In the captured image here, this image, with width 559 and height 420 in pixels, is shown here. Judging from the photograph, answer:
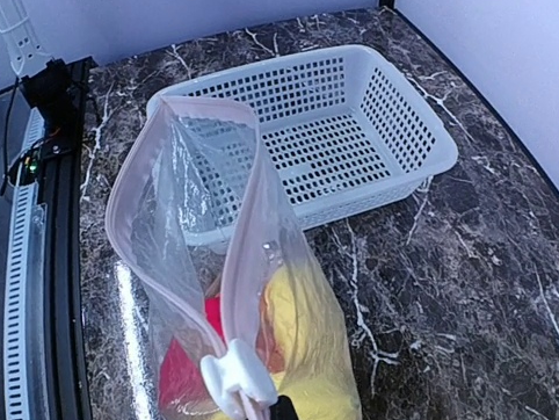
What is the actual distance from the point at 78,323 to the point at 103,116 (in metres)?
0.387

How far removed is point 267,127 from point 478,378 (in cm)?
45.5

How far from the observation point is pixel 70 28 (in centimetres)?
71.1

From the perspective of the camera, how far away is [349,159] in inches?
22.24

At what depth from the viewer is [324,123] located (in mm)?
610

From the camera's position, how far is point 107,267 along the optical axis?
0.487m

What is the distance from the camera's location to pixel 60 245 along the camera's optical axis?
506 mm

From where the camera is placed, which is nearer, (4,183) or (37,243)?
(37,243)

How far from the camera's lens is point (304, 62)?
0.555 m

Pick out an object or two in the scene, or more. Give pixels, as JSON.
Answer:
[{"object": "small white slider", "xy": [237, 378]}, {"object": "pinkish zipper strip", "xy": [248, 245]}]

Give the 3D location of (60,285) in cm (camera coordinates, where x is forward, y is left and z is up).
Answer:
(47.0, 29.1, -10.2)

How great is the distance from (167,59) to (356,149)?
1.438 feet

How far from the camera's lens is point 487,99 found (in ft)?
2.180

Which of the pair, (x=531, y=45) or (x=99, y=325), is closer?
(x=99, y=325)

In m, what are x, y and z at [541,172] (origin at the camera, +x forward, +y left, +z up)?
(0.556, -0.430, 0.062)

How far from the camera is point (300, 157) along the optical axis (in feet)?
1.873

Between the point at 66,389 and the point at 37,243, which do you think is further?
the point at 37,243

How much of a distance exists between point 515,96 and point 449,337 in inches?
17.25
